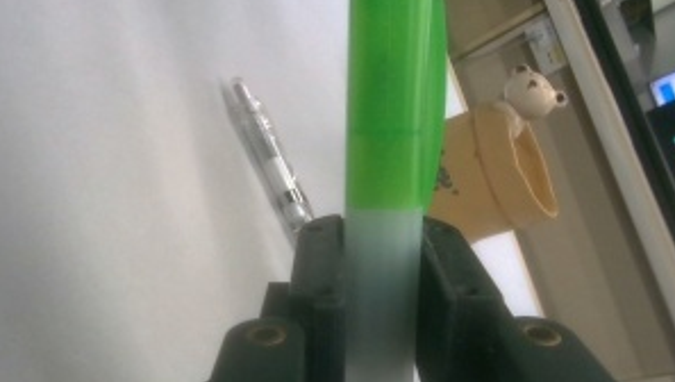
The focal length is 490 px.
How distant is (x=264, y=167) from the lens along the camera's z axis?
0.701 ft

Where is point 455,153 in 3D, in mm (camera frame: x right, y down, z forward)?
(68, -21, 288)

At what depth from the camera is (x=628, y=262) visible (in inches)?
55.99

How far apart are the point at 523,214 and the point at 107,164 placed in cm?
21.5

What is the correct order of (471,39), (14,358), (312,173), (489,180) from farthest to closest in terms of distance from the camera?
(471,39), (489,180), (312,173), (14,358)

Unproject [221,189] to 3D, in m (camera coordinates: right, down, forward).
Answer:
(-0.045, 0.000, 0.192)

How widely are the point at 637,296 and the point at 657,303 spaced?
5.3 cm

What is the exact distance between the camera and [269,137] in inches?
8.55

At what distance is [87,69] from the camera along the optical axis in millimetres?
164

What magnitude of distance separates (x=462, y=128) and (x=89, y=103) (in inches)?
8.02

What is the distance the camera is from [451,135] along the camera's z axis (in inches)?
11.65

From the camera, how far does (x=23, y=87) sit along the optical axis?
144 mm

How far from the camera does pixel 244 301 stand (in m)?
0.179

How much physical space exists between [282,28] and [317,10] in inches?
2.08

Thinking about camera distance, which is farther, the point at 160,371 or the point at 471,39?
the point at 471,39

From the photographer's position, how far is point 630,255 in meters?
1.420

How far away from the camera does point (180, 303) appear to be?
0.157 m

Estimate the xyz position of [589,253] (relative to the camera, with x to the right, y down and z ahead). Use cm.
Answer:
(76.9, 19.2, 149.8)

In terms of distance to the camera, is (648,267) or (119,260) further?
(648,267)

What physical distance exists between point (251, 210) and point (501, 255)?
0.296 metres

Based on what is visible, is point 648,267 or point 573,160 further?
point 573,160

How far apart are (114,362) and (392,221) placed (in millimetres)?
97

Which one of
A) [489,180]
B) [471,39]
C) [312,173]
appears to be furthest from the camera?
[471,39]
